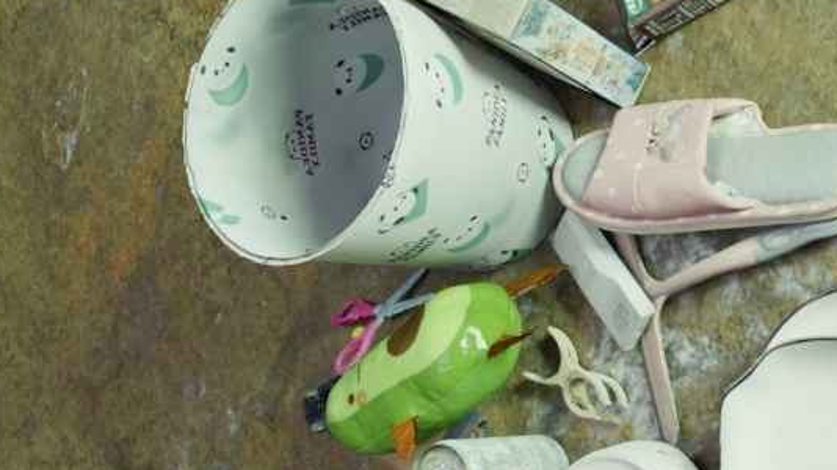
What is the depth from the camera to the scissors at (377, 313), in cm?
131.0
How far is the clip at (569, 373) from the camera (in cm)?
119.1
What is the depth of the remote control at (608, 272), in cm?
117.4
